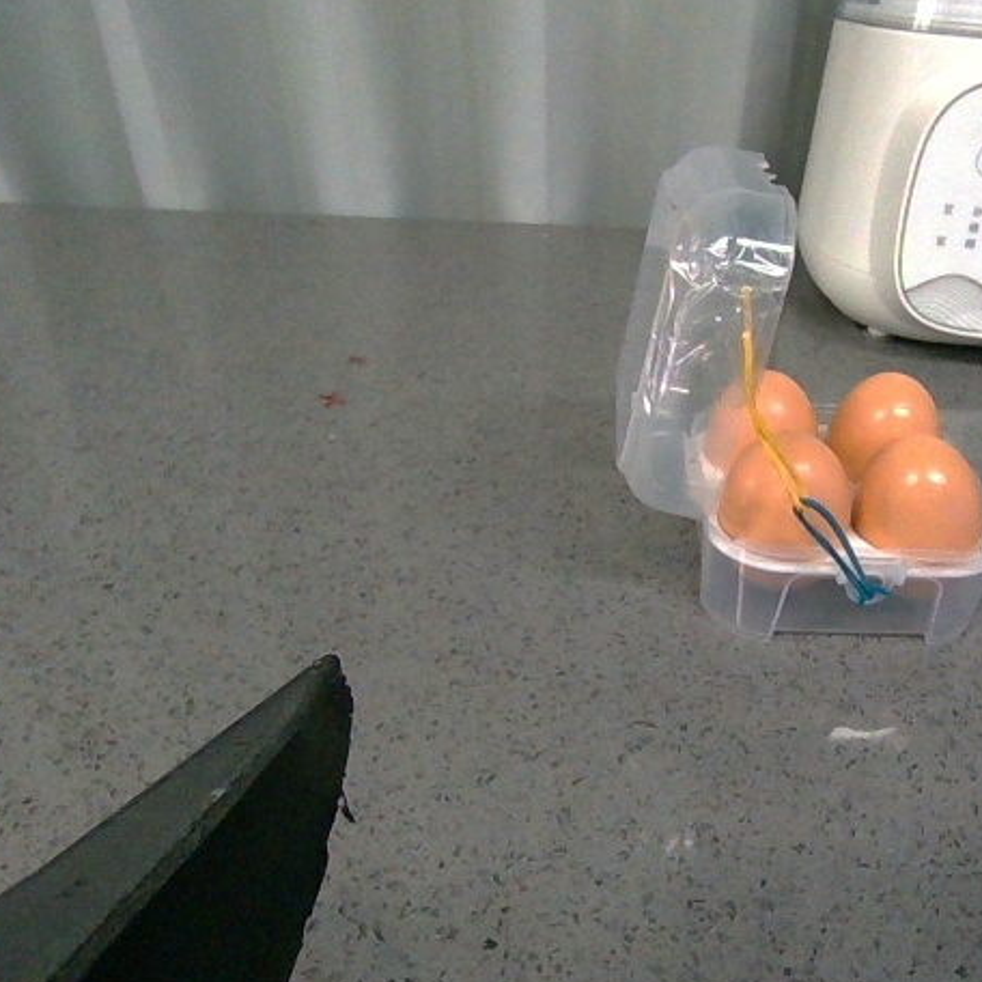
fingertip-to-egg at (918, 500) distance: 186 millimeters
